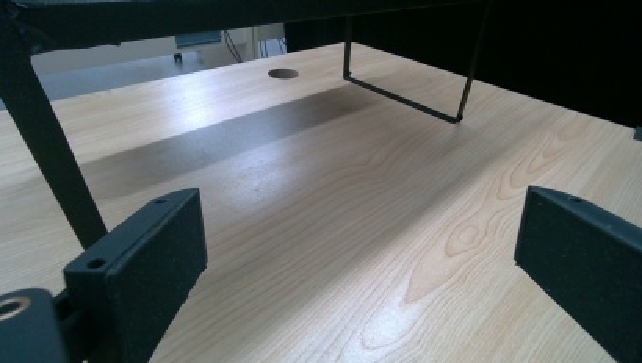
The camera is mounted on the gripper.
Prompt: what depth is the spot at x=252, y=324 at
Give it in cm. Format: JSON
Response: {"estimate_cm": 14.9}

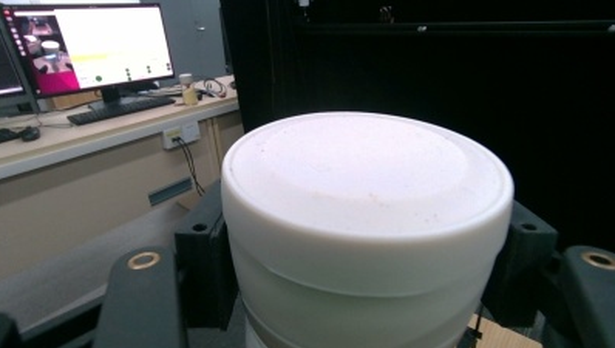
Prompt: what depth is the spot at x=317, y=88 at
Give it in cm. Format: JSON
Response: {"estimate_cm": 146.2}

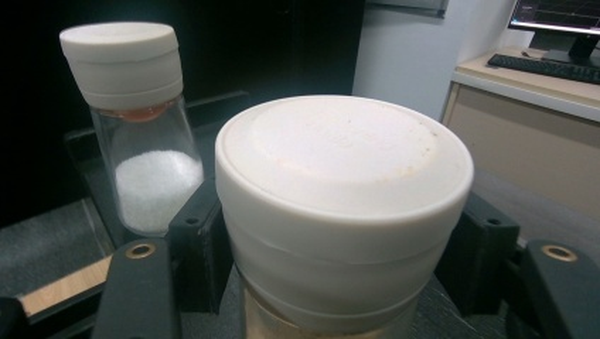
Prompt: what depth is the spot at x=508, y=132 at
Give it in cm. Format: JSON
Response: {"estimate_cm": 112.3}

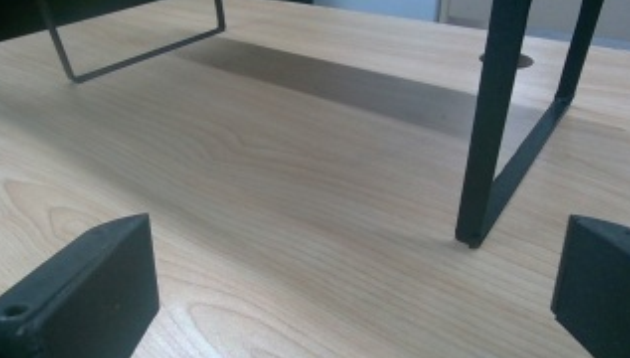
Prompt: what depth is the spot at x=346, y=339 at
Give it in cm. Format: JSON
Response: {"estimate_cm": 17.3}

